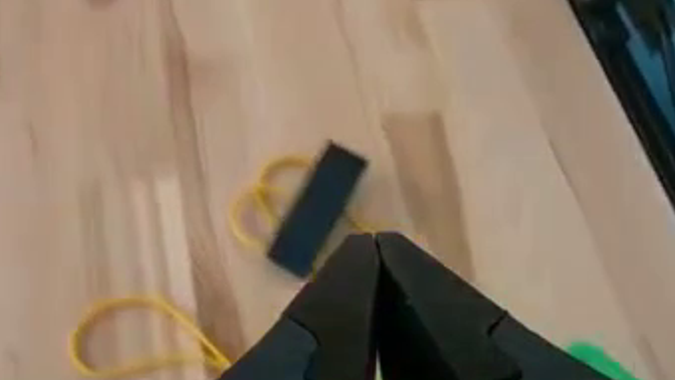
Give me the range from the camera to the surface at [466, 126]. [mm]
It's 307 millimeters away.
Depth-wise, how much farther is the surface at [540, 110] than the surface at [439, 251], in mm?
Around 47 millimeters deeper.
Which is at less depth: the surface at [60, 339] or the surface at [668, 84]?
That's the surface at [60, 339].
I want to know how far the surface at [439, 251] is from the surface at [668, 84]. [mm]
That's roughly 159 millimeters.
